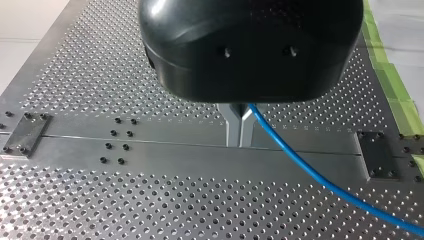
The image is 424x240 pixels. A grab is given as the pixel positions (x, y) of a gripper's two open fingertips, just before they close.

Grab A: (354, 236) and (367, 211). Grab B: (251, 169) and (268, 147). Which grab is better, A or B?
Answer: A

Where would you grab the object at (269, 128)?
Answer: [[311, 221], [336, 177]]

